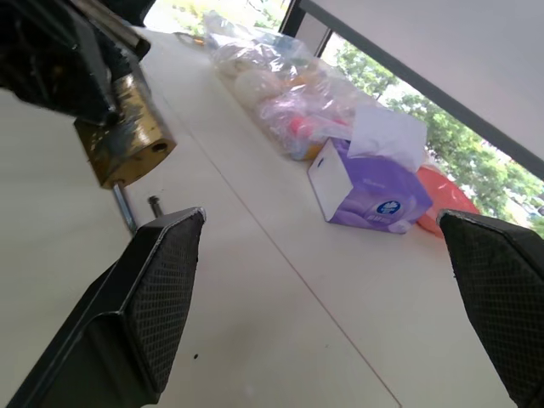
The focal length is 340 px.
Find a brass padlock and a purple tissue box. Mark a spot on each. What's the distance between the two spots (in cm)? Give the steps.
Brass padlock: pixel (128, 135), depth ≈ 10.6 cm
Purple tissue box: pixel (373, 190), depth ≈ 39.4 cm
Difference in the image plane ≈ 16.9 cm
Depth difference = 39.4 − 10.6 = 28.8 cm
Straight-line distance = √(difference in the image plane² + depth difference²) = √(16.9² + 28.8²) = 33.4 cm
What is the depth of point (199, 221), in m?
0.103
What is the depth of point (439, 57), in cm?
66.7
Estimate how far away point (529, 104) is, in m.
0.585
